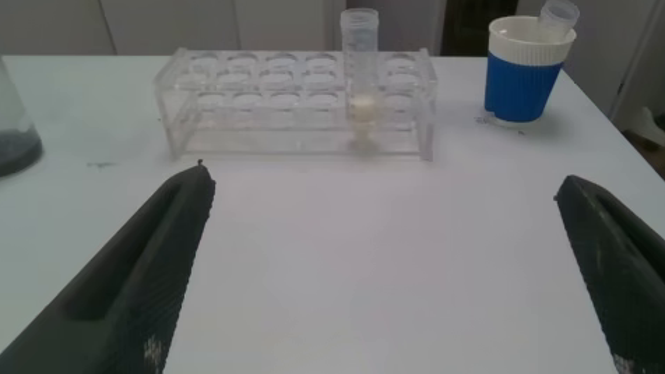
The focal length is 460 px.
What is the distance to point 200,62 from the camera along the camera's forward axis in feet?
1.42

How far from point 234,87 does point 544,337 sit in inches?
12.04

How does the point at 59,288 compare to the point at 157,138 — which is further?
the point at 157,138

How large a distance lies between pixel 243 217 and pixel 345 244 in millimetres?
85

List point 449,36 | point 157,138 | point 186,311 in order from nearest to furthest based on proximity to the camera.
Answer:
point 186,311 → point 157,138 → point 449,36

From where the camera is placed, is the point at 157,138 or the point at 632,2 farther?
the point at 632,2

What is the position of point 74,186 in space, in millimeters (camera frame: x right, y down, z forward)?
(-220, 0, 393)

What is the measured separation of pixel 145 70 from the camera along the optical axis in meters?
0.58

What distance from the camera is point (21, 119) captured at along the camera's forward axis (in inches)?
15.94

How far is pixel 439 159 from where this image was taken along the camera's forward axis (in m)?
0.41

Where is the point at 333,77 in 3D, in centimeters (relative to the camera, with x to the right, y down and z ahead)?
(0.1, -9.8, 41.1)

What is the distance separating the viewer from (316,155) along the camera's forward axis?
1.378 feet

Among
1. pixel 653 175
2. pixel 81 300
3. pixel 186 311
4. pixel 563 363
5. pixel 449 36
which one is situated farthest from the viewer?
pixel 449 36

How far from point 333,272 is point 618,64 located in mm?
1558

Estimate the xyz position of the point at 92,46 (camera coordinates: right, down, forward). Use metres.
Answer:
(-0.730, -0.427, 1.419)

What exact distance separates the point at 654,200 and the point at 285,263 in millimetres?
302

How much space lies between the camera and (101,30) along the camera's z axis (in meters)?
1.41

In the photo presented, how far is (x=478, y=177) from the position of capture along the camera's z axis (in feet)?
1.28

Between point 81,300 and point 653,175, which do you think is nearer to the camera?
point 81,300

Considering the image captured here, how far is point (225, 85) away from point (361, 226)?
173 mm

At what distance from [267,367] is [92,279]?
19.0 centimetres

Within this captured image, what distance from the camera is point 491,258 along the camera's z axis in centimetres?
31.4

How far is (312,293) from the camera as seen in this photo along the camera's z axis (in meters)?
0.29
